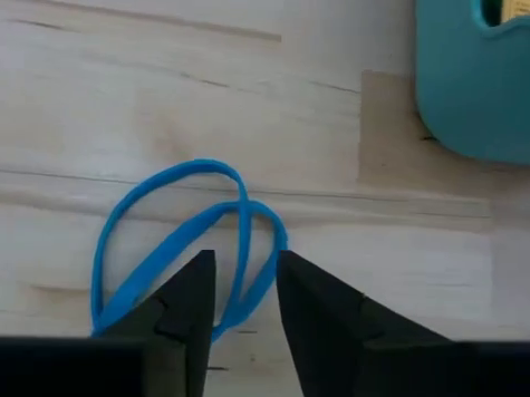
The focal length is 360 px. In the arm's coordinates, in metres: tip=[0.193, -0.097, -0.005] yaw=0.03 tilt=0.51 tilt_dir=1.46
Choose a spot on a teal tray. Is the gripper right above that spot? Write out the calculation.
Teal tray: at (491, 89)
Where the gripper would land: (241, 262)
Offset right in the picture: about 0.063 m
Offset up in the picture: about 0.047 m
Picture right, in the arm's axes = (cos(yaw), sin(yaw)) = (cos(0.03), sin(0.03)) = (1.000, 0.030)
Picture up, in the arm's axes = (-sin(yaw), cos(yaw)) = (-0.030, 1.000)
Move = offset right * picture right + offset up * picture up = 0.063 * (1.000, 0.030) + 0.047 * (-0.030, 1.000) = (0.062, 0.049) m
Target = tip + move = (0.193, -0.097) + (0.062, 0.049) = (0.255, -0.048) m
Distance to move = sqrt(0.062^2 + 0.049^2) = 0.079 m
Lined up (within 0.02 m)? 0.079 >= 0.02, so no
